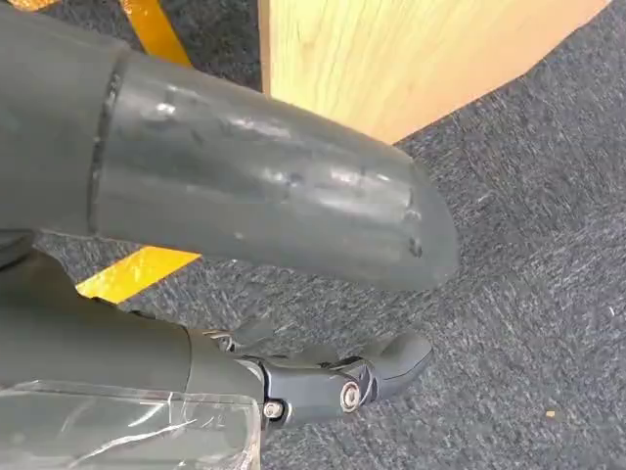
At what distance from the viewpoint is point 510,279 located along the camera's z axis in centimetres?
73.0

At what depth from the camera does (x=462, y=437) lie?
0.689 meters

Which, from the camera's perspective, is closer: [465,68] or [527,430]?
[465,68]

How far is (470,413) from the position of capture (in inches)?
27.38

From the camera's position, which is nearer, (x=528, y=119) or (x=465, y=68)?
(x=465, y=68)

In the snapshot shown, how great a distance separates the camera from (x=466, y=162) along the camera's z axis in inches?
29.51

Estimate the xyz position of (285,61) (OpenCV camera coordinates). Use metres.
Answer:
(-0.018, -0.111, 0.270)

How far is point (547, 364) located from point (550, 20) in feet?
1.775

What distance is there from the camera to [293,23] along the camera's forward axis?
23.7 cm

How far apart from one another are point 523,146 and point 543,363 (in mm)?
387

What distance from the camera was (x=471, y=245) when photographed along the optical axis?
732 mm

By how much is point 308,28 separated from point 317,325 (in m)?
0.517

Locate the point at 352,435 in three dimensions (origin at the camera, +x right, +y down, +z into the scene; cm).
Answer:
(6.4, 32.3, 67.6)

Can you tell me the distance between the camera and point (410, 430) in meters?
0.684

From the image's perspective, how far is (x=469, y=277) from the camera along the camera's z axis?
72.4cm

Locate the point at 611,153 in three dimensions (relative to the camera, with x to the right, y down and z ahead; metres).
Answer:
(0.562, -0.154, 0.780)

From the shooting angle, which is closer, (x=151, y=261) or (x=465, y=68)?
(x=465, y=68)

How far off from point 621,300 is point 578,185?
0.220 metres

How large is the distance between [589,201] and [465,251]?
0.262 metres

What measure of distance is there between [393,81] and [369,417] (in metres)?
0.519

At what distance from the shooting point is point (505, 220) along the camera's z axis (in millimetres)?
743
